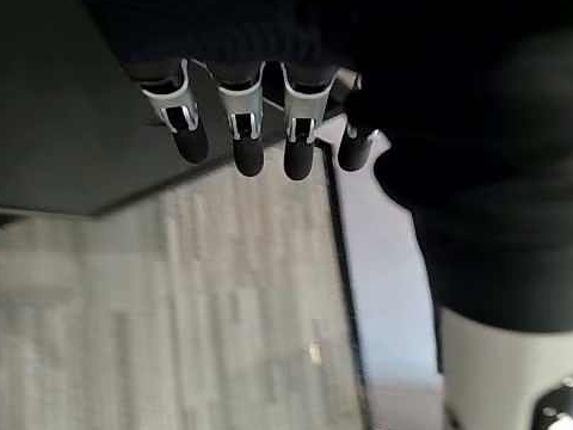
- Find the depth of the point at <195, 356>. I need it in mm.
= 834
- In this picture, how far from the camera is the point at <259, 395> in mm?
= 965
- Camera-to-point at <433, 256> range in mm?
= 84
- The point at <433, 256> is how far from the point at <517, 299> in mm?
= 18
